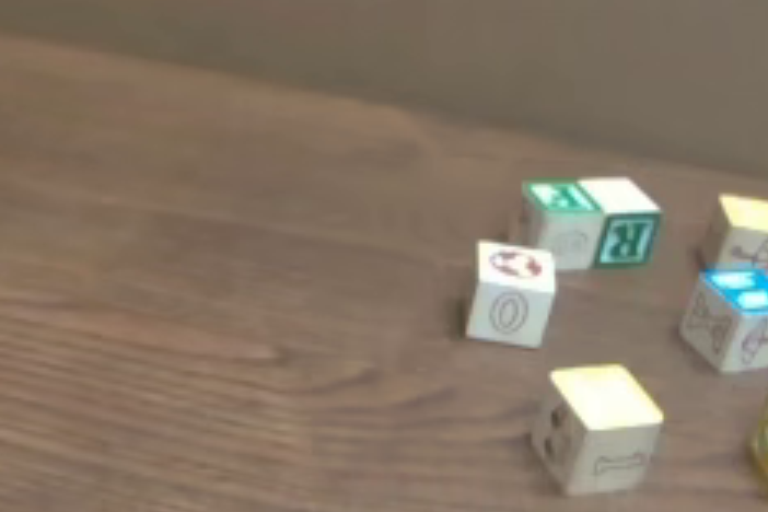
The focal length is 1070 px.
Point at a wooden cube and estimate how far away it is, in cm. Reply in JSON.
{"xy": [598, 421], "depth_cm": 34.7}
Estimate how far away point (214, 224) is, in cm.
48.5
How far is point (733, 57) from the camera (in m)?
0.586
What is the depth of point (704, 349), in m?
0.438
